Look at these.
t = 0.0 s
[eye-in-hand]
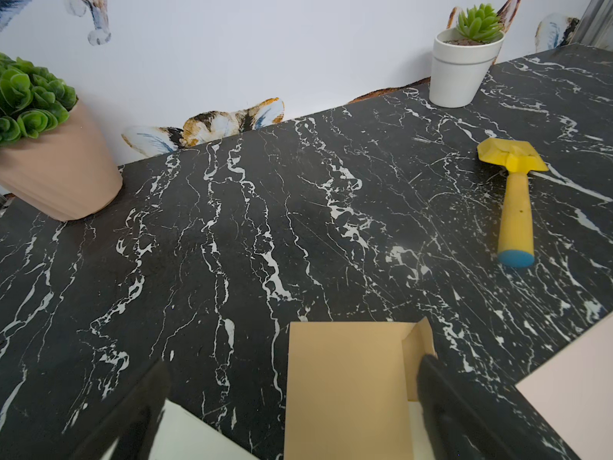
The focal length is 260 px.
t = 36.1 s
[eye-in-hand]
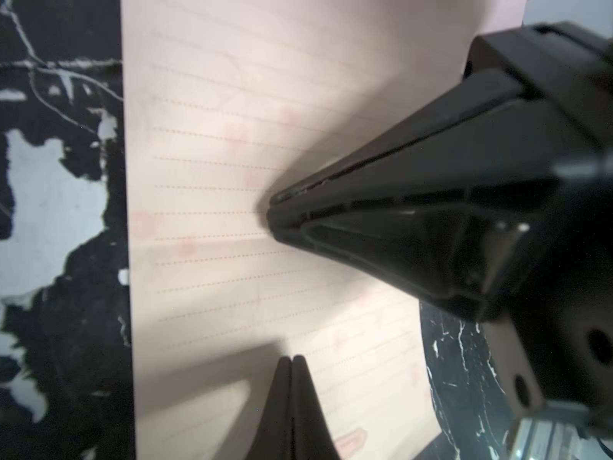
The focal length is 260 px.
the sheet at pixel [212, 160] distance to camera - 89mm
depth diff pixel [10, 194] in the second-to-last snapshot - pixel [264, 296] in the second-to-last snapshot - 182mm
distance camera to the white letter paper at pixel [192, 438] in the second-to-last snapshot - 186mm
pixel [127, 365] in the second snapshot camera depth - 72mm
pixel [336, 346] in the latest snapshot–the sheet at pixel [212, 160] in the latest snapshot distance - 88mm
